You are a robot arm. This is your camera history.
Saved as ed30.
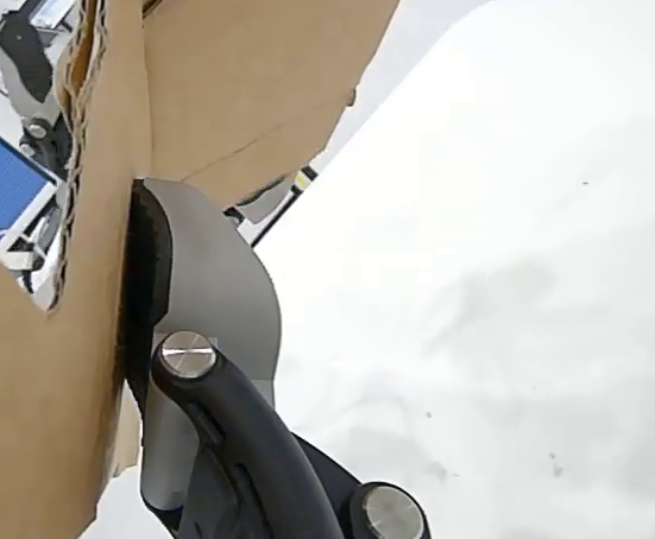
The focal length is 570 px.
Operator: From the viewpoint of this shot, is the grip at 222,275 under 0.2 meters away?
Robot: Yes
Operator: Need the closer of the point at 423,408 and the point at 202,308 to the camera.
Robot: The point at 202,308
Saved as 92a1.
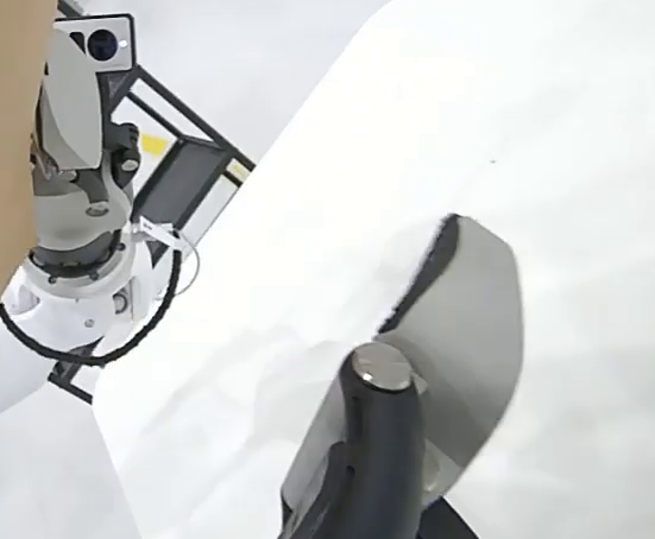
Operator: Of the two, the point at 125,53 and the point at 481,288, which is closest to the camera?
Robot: The point at 481,288
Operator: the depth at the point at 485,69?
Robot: 0.53 meters
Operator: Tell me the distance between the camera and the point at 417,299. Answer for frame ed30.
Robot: 0.49 meters
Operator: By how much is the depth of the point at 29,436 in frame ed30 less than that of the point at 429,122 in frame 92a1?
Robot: 0.48 meters
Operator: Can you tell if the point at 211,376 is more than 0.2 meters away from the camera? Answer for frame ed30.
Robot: No
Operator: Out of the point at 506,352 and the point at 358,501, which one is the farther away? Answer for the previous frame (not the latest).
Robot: The point at 506,352
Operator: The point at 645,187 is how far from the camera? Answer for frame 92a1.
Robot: 0.39 meters
